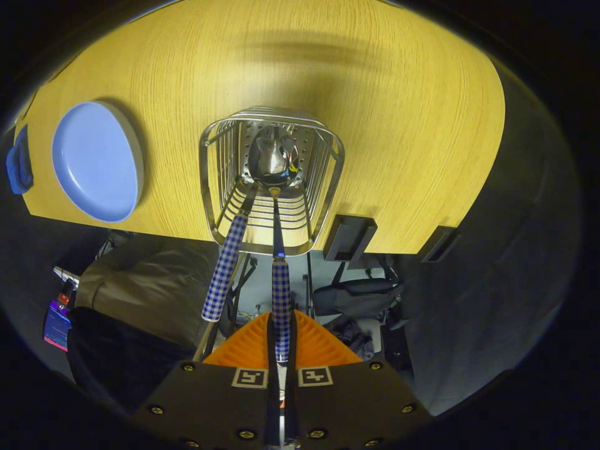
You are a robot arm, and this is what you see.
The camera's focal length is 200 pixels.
- spatial distance the table at 410,125 to the spot at pixel 238,109: 17.3 centimeters
- Distance (the spot at pixel 444,309, the spot at pixel 385,319): 38.9 centimeters
- camera depth of the table at 410,125: 16.8 centimeters
- depth to the spot at pixel 304,188: 21.9 centimeters
- spatial distance the spot at pixel 304,188 to the spot at pixel 354,365: 19.2 centimeters
- nearest to cam (the spot at pixel 189,347|the spot at pixel 142,205): The spot at pixel 142,205
- the spot at pixel 385,319 or the spot at pixel 238,109 farther away: The spot at pixel 385,319
